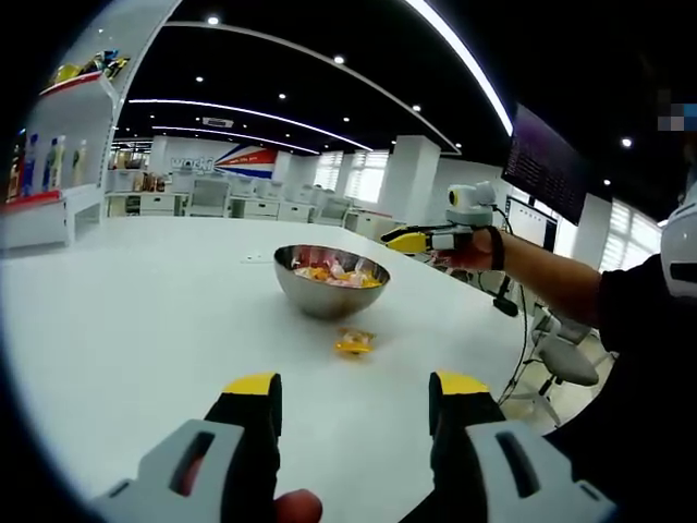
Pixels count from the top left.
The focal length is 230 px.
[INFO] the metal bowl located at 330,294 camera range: 31 cm
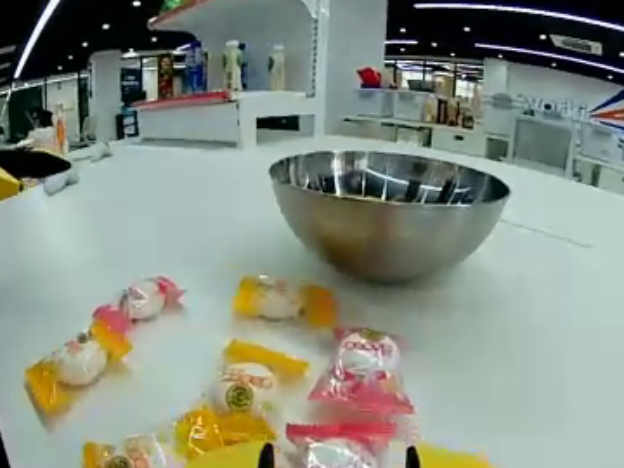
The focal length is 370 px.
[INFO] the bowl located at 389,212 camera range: 21 cm
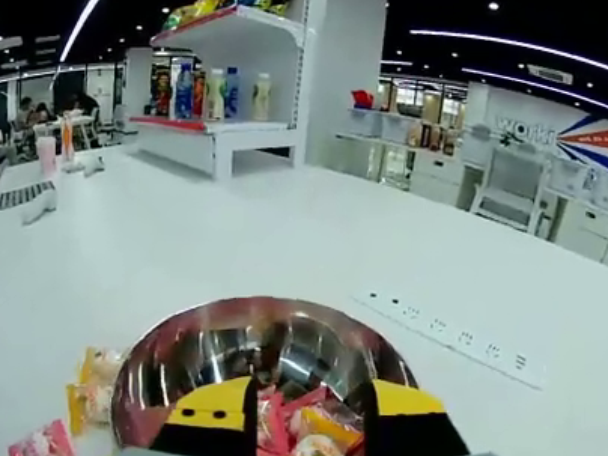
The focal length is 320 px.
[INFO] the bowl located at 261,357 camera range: 23 cm
